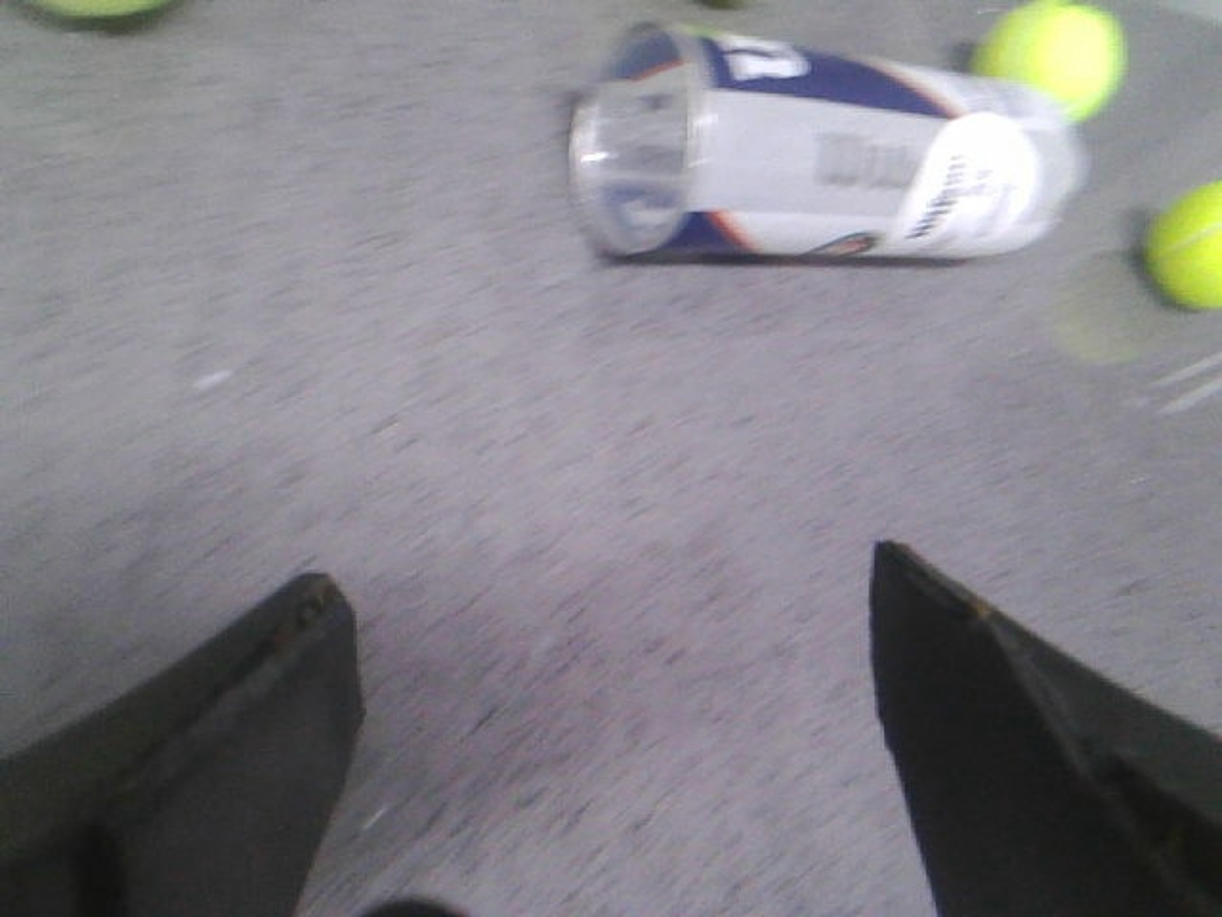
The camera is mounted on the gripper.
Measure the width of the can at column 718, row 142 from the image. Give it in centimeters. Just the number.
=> 7.0
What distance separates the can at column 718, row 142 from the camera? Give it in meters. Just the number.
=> 0.294
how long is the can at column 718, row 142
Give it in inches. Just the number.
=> 8.4
